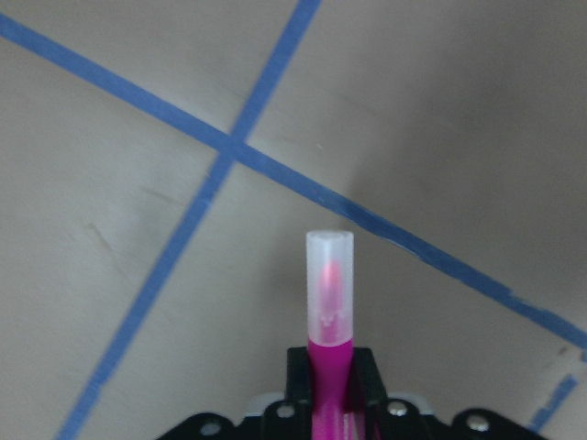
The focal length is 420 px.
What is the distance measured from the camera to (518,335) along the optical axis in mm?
238

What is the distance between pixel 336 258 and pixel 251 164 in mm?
92

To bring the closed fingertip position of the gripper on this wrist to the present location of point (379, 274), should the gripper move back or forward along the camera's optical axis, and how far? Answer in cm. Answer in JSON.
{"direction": "forward", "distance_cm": 6.9}

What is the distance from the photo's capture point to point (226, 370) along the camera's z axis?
9.39 inches

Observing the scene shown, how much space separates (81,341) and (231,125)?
0.14 m

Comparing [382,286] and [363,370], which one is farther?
[382,286]

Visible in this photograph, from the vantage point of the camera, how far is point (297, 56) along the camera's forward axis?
0.681 feet

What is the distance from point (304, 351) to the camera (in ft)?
0.49

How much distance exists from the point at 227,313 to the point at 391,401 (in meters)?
0.13

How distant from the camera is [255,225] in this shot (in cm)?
22.3

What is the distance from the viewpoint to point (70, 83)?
0.21 meters

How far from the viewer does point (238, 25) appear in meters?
0.20

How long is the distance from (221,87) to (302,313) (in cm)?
12.6

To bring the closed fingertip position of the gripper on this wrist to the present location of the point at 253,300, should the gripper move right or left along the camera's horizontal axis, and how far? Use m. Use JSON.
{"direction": "left", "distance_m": 0.036}

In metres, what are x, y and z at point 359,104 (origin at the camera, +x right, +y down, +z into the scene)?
(0.031, -0.058, 0.212)

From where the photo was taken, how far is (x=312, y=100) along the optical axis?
21.2 centimetres

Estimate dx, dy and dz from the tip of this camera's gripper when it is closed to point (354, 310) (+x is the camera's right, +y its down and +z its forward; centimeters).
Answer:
(1.9, -0.9, 7.2)

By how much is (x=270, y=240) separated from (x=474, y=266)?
111mm

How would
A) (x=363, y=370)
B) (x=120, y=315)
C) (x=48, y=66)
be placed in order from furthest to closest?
(x=120, y=315), (x=48, y=66), (x=363, y=370)

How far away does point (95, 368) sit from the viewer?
0.24 meters

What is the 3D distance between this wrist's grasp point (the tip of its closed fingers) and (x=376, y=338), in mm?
83

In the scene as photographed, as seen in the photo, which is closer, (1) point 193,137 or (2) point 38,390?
(1) point 193,137

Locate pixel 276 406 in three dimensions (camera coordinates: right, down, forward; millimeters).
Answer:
(-6, 50, 114)

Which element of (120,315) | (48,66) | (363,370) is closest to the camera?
(363,370)

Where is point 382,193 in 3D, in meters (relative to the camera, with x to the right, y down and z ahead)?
(0.045, -0.013, 0.221)

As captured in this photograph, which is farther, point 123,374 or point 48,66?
point 123,374

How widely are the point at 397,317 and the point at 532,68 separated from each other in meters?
0.15
